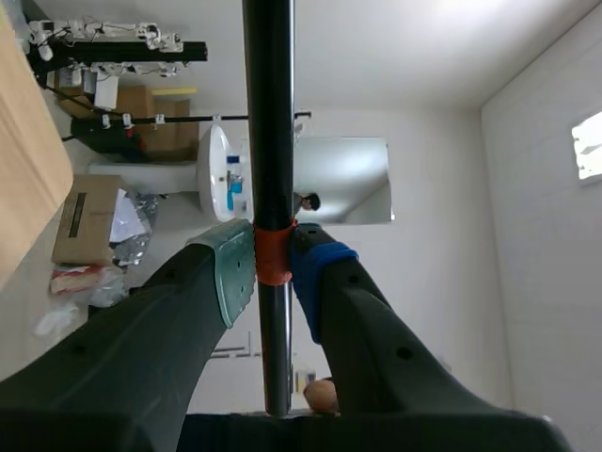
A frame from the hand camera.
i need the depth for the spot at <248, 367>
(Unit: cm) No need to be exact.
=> It's 212 centimeters away.
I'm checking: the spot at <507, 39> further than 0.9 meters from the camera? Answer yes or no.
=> yes
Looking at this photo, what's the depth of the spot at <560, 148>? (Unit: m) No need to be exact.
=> It's roughly 1.83 meters from the lens.
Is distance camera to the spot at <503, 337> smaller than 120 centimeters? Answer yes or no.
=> no
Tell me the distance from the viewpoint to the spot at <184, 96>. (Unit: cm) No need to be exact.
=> Maybe 216 centimeters.
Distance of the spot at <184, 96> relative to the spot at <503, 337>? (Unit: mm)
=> I'd say 2482 millimeters.
